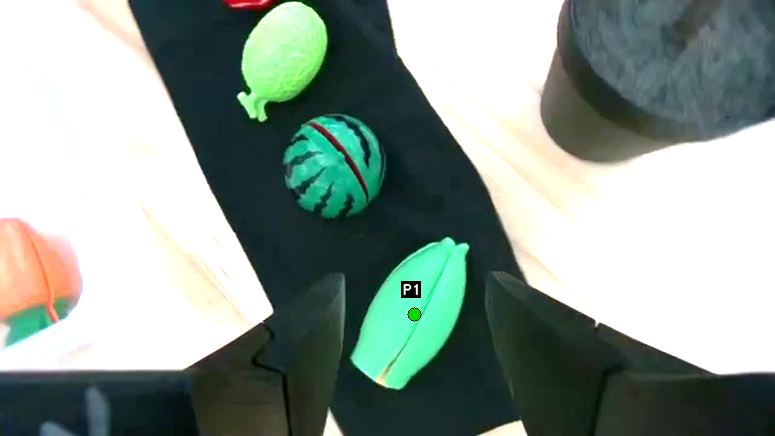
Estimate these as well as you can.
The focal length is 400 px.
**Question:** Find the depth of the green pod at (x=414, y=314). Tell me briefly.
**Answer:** That's 0.221 m.

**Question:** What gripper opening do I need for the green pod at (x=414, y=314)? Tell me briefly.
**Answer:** Around 0.049 m, I'd say.

